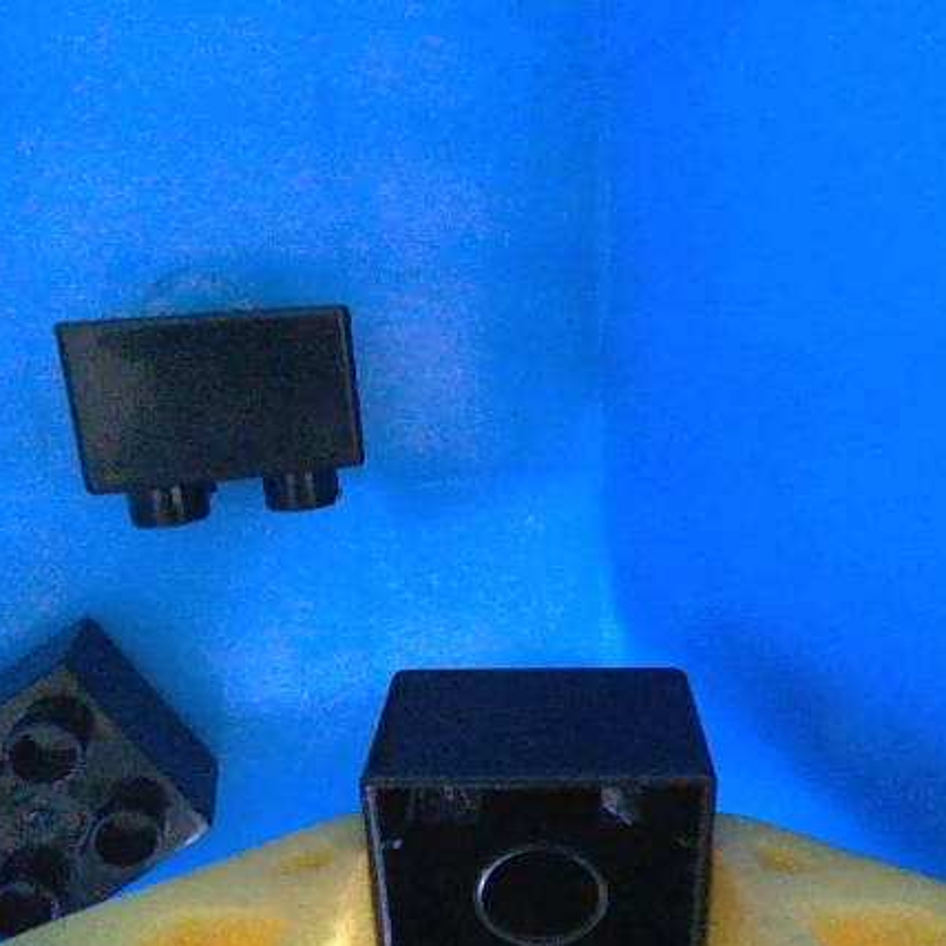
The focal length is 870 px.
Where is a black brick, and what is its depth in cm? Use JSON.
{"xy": [542, 852], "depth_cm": 8.2}
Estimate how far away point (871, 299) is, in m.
0.079
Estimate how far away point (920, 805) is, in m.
0.080
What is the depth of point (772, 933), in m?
0.066
